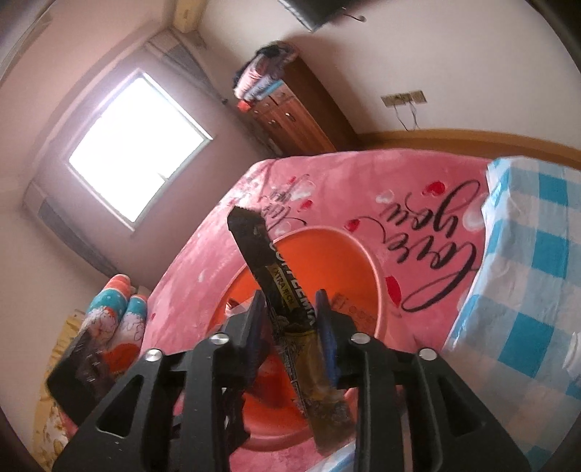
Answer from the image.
Question: Looking at this photo, what's the depth of the spot at (295, 366) (m)? A rough figure will do.
Answer: About 0.1 meters

Question: am i right that the spot at (313, 114) is further from camera than the spot at (324, 385)
Answer yes or no.
Answer: Yes

Question: Does the spot at (235, 75) appear deeper in the image than the spot at (383, 67)? Answer yes or no.
Answer: Yes

Question: Depth estimate for the spot at (334, 118), please. I need it in m. A rough figure will do.
Answer: About 1.7 meters

